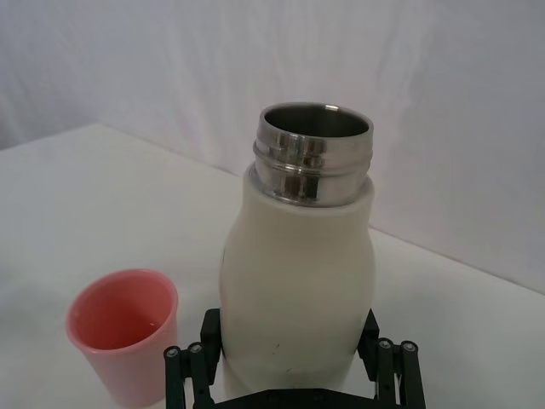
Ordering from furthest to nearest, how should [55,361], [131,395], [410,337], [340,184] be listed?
[410,337], [55,361], [131,395], [340,184]

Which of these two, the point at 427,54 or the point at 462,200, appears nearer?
the point at 427,54

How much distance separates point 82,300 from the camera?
220 mm

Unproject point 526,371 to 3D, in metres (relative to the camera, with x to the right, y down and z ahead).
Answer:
(0.217, 0.139, 0.286)

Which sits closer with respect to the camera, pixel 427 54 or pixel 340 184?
pixel 340 184

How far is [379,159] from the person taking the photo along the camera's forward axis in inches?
15.27

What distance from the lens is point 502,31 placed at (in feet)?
0.895

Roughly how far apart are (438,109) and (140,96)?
463 millimetres

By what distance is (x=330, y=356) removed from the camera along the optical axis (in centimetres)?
13.9

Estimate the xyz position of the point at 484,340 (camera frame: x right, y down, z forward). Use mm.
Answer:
(196, 122, 310)

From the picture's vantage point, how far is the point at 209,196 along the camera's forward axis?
0.487 m

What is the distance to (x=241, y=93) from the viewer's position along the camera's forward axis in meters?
0.449

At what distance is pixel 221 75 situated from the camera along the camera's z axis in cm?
45.2

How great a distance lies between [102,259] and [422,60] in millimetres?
388

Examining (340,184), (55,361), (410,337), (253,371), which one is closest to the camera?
(340,184)

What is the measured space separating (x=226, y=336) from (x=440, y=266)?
32.4 cm

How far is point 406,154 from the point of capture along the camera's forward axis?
367 millimetres

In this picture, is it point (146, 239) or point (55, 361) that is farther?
point (146, 239)

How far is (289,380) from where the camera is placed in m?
0.142

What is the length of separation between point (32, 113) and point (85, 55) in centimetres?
35.2

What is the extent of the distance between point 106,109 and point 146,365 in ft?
1.863

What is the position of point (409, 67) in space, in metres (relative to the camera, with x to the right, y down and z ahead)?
(0.130, -0.138, 0.323)

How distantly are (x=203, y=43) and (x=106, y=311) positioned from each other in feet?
1.167
